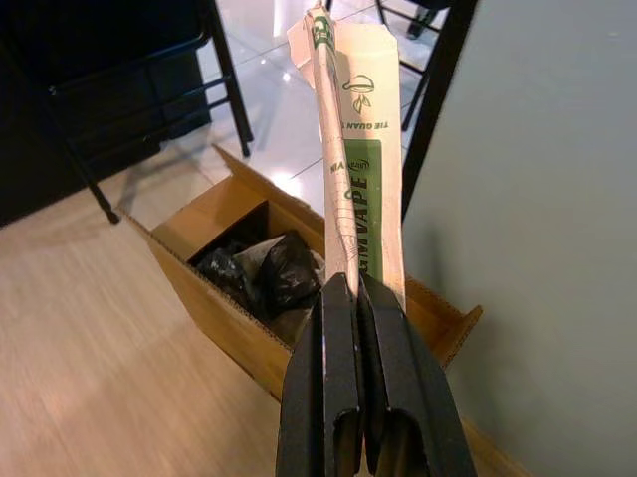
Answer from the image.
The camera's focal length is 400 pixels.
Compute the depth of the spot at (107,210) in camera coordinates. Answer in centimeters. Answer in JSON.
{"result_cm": 95.4}
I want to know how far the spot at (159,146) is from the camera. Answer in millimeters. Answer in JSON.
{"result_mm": 1121}
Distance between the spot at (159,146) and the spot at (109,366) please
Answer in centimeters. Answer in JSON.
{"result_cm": 59.1}
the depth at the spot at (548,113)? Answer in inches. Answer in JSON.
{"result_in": 12.2}
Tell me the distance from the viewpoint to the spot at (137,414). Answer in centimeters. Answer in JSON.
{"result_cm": 77.3}
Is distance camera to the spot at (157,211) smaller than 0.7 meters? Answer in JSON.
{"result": false}
